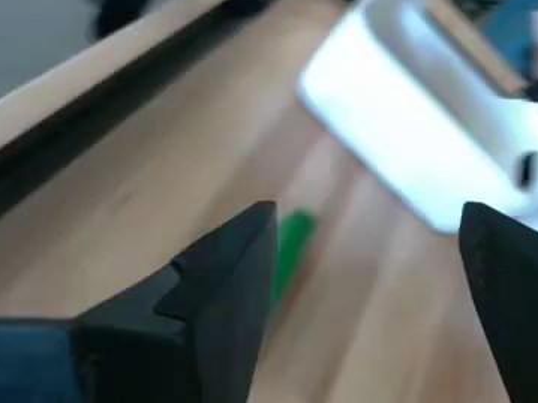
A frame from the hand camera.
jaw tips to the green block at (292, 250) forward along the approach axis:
0.135 meters.
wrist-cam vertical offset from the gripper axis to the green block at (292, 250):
0.093 meters down.
